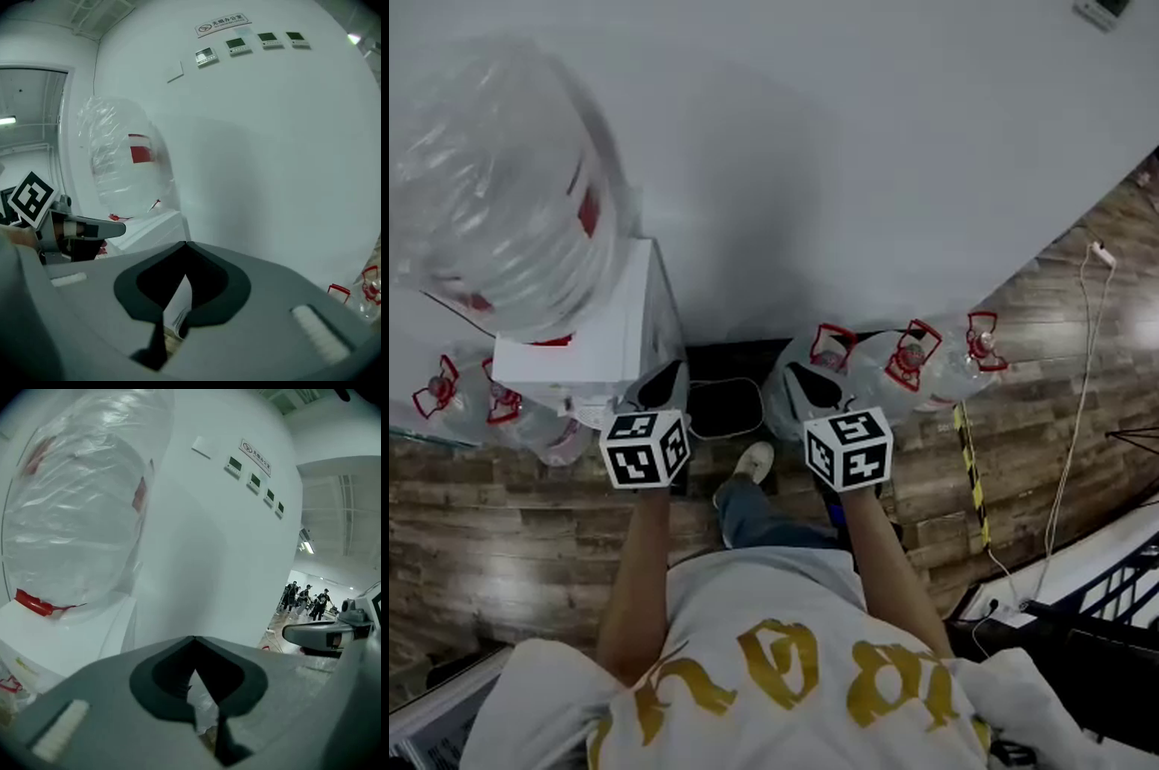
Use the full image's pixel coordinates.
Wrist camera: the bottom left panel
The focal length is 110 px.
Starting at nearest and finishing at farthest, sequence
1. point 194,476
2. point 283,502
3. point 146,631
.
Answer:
point 194,476, point 146,631, point 283,502

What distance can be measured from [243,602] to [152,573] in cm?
46.7

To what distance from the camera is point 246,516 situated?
16.27 inches

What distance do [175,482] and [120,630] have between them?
0.427 m

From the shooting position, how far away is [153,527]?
31.3 cm

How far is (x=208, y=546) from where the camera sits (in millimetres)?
392

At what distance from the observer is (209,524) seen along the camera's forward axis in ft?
1.215

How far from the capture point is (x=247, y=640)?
693mm

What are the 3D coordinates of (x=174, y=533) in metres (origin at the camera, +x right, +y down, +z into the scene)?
(-0.053, -0.145, 0.339)

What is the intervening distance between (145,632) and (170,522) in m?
0.410

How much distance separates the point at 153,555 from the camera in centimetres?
33.7

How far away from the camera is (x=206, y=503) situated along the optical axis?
0.344 metres

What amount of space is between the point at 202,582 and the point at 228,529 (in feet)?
0.765

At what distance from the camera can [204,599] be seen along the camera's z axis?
1.480 ft

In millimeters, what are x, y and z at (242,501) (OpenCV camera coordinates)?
(217, -325, 387)

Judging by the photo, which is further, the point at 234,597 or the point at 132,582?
the point at 234,597

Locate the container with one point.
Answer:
(73, 515)

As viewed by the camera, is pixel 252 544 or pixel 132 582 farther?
pixel 252 544
